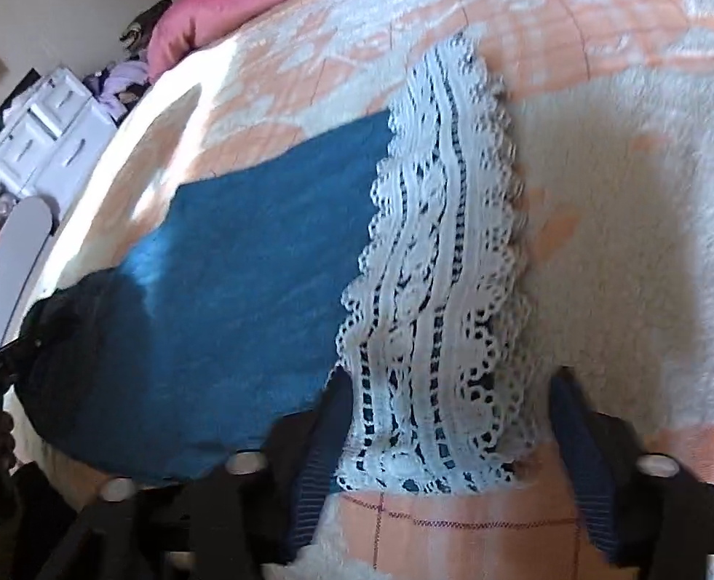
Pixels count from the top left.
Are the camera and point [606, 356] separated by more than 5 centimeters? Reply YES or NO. YES
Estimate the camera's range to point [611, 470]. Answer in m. 0.068 meters
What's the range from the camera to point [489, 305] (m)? 0.139 meters
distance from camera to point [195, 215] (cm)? 33.0 centimeters
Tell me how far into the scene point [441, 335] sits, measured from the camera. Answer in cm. 14.4 centimeters
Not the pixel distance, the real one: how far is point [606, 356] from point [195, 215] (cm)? 30.2 centimeters
